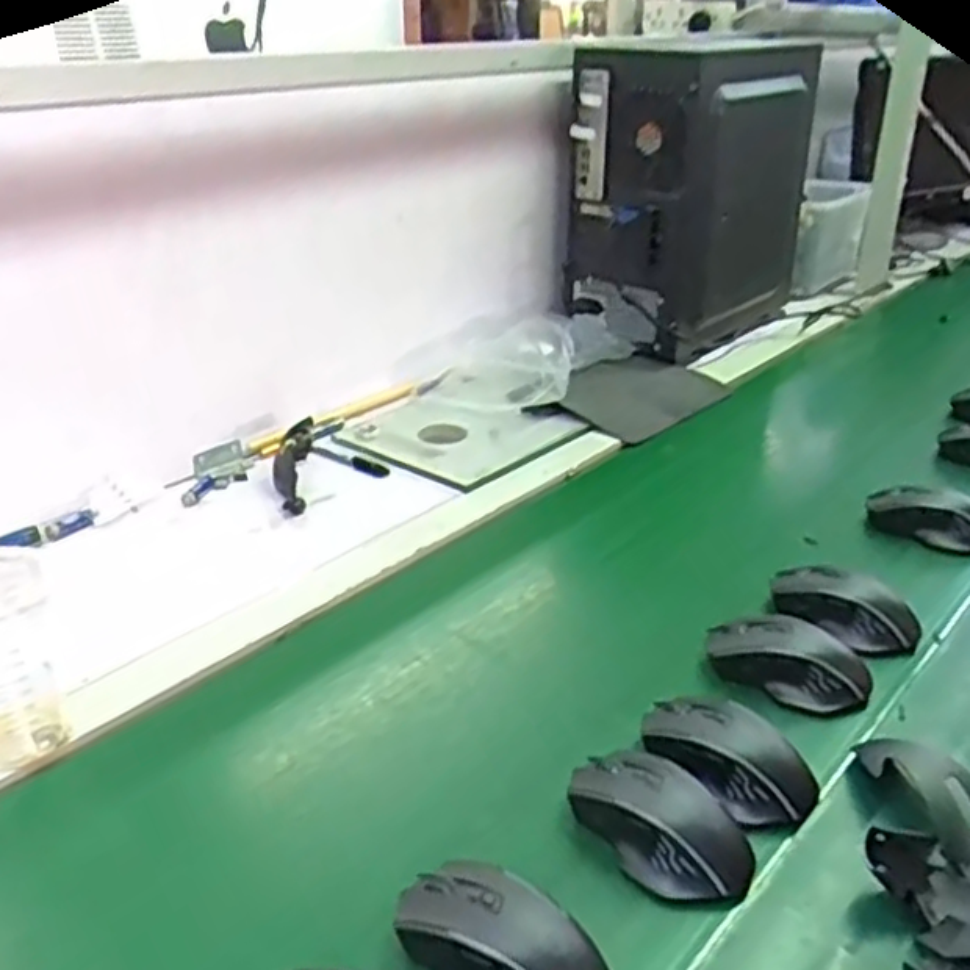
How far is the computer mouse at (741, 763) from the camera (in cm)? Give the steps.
Edge pixels: (655, 701), (804, 820)
True size ≈ 12.2 cm
Size in pixels = √((804 − 655)² + (820 − 701)²) = 191 px
Focal length ≈ 980 px
Depth = focal length × true size / size in pixels = 980 × 12.2 / 191 = 62.6 cm
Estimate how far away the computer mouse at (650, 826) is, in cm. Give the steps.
Edge pixels: (600, 756), (730, 900)
True size ≈ 11.5 cm
Size in pixels = √((730 − 600)² + (900 − 756)²) = 194 px
Depth = focal length × true size / size in pixels = 980 × 11.5 / 194 = 58.1 cm
